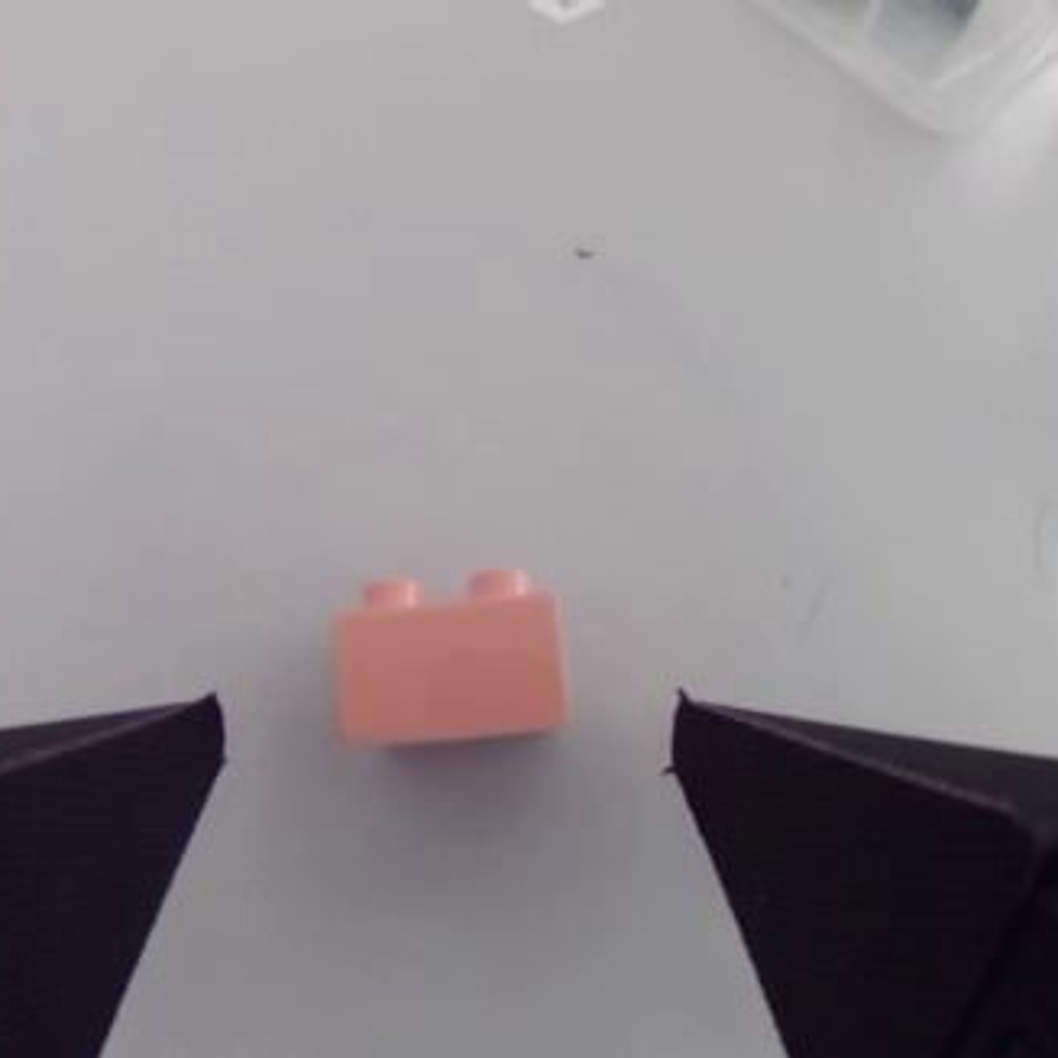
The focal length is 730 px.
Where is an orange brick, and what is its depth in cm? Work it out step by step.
Pixel: (454, 661)
Edge pixels: (335, 668), (560, 647)
Apparent size = √((560 − 335)² + (668 − 647)²) = 226 px
Actual size ≈ 3.1 cm
Depth = focal length × actual size / apparent size = 730 × 3.1 / 226 = 10.0 cm
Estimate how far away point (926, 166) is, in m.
0.150
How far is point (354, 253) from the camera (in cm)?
15.4
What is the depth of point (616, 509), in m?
0.134
